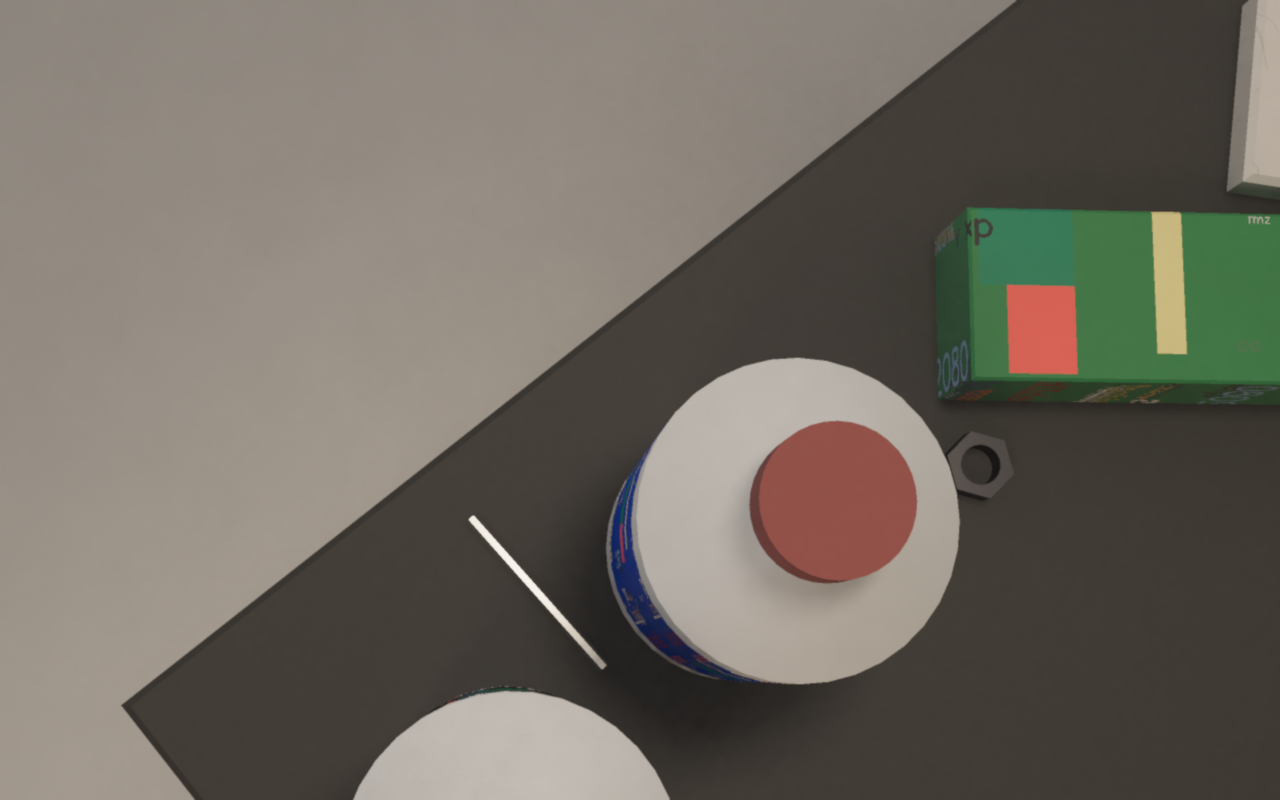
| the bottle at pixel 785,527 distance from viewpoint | 339 mm |
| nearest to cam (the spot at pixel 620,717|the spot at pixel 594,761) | The spot at pixel 594,761 |
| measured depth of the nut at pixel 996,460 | 485 mm |
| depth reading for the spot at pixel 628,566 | 415 mm |
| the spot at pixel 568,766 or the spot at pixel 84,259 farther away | The spot at pixel 84,259 |
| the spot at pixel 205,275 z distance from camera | 1389 mm |
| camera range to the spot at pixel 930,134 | 503 mm |
